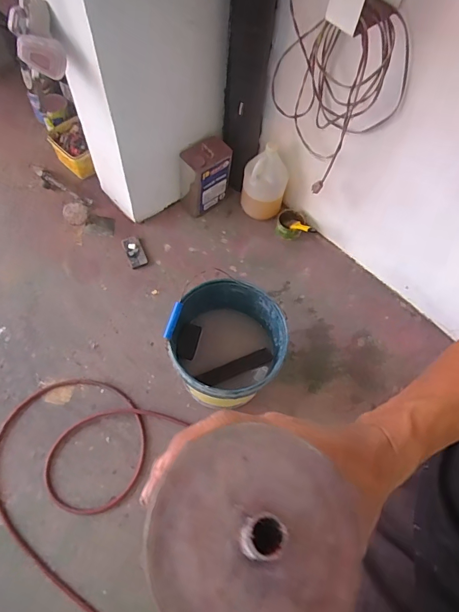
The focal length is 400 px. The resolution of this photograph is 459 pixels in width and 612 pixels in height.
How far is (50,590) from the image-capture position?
104.0cm

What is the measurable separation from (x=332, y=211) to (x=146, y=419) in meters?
0.941

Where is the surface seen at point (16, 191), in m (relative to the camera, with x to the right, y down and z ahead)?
(-0.878, -0.470, 1.665)

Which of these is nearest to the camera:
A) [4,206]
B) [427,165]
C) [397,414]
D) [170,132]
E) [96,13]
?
[397,414]

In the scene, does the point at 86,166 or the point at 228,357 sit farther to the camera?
the point at 86,166

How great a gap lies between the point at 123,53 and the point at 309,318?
974mm

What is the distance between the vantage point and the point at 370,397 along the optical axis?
4.159ft

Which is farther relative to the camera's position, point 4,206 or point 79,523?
point 4,206

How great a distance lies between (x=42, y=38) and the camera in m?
1.016

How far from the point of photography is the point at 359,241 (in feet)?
4.765

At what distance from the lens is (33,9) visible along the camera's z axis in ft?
3.304

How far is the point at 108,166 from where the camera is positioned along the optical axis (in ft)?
4.832

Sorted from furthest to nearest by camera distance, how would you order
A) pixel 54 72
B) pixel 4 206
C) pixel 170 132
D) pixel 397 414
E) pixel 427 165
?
pixel 4 206, pixel 170 132, pixel 427 165, pixel 54 72, pixel 397 414

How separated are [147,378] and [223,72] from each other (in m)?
1.039

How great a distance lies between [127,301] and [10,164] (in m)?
0.886

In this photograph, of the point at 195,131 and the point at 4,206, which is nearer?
the point at 195,131

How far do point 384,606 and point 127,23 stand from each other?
49.76 inches

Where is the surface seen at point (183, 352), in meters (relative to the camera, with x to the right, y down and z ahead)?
(-0.132, 0.133, 1.157)

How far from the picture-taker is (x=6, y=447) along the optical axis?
46.47 inches

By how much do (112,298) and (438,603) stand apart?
1245 mm

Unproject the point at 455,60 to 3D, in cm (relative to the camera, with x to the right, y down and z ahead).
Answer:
(55.9, -60.7, 100.3)

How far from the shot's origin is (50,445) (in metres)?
1.197

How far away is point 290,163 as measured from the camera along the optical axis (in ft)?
4.646
